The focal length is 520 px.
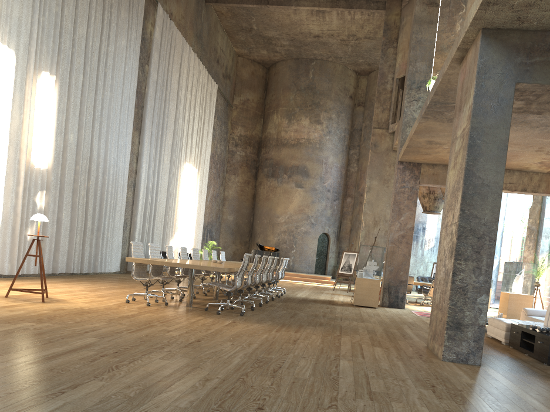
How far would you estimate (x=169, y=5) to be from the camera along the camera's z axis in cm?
1891

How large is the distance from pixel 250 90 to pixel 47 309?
24046mm

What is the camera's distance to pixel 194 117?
2180 cm

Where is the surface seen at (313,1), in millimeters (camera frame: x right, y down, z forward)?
(1560, -8140, 22157)

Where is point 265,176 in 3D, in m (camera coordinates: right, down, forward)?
(-0.51, -1.60, 28.78)

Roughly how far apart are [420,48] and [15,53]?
954 cm

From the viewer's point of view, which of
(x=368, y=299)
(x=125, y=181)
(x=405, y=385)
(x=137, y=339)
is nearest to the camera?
(x=405, y=385)

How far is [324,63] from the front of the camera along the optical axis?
2837 centimetres

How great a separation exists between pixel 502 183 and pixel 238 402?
4.20m

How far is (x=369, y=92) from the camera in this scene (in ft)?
96.0

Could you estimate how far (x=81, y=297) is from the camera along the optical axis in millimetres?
8514

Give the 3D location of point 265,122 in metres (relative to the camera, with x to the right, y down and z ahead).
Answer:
(-0.56, -4.57, 29.72)

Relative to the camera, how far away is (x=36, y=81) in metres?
11.1

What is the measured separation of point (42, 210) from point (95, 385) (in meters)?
9.04

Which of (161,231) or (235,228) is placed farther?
(235,228)

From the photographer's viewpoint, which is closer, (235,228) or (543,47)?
(543,47)

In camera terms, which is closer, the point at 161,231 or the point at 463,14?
the point at 463,14

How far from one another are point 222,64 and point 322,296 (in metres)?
15.1

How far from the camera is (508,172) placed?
13411mm

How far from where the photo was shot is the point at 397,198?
13.7 metres

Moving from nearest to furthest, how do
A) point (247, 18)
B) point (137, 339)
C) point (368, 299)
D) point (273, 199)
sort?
1. point (137, 339)
2. point (368, 299)
3. point (247, 18)
4. point (273, 199)

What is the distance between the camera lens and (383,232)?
20.5m

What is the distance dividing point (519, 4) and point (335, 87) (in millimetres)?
23225
